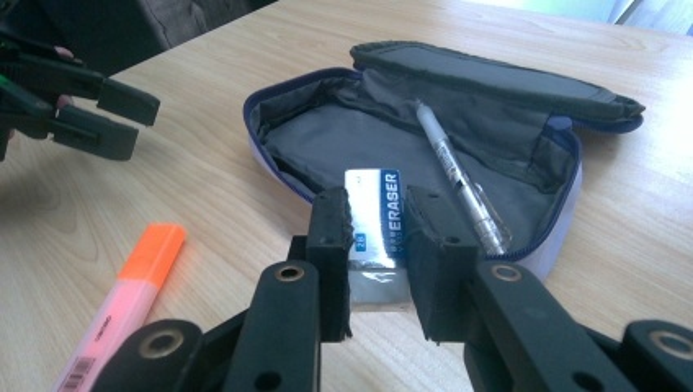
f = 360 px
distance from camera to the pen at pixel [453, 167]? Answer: Looks like 222 mm.
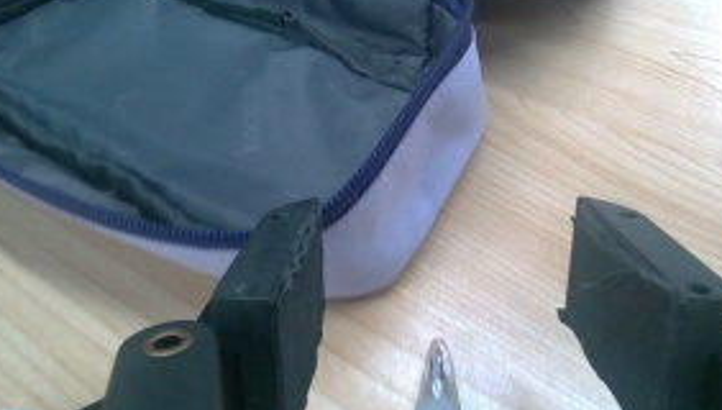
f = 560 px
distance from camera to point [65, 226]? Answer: Looks like 193 mm.
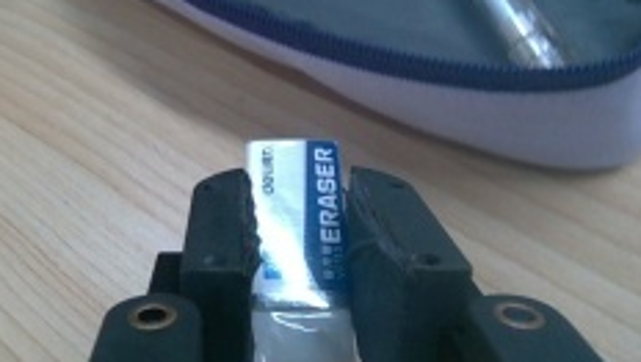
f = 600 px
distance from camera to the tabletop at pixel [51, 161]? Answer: Looks like 172 mm.
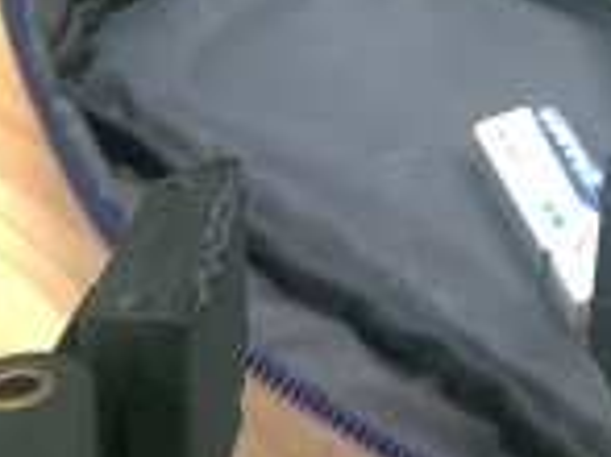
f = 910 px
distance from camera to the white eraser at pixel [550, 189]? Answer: Looks like 162 mm.
